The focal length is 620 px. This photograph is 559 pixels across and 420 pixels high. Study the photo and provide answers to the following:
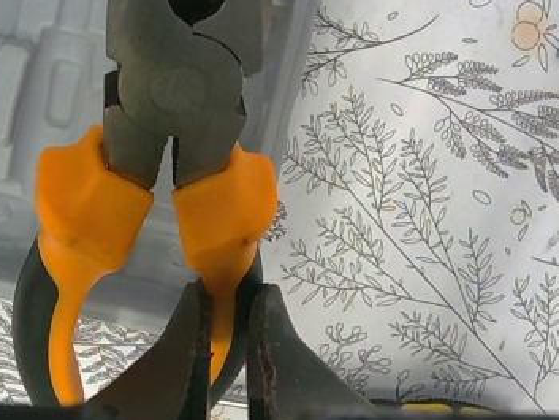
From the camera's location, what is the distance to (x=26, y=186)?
21.9 centimetres

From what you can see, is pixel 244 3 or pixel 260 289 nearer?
pixel 244 3

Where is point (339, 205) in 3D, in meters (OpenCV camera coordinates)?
(0.022, -0.002, 0.237)

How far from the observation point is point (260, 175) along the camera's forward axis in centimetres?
12.3

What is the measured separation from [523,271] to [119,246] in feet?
0.595

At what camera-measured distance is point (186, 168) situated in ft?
0.380

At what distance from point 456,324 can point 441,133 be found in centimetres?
7.5

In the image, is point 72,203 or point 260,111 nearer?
point 72,203

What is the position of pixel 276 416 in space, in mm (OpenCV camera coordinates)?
(0, 24, 72)

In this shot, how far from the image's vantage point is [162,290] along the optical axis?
0.226 meters

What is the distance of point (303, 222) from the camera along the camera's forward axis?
0.776 ft

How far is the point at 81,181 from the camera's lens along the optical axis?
0.113 metres

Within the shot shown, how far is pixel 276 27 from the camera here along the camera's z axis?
215mm

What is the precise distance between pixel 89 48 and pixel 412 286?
0.148 meters

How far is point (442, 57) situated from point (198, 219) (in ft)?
0.485

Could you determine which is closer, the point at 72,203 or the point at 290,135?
the point at 72,203

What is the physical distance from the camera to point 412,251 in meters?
0.242
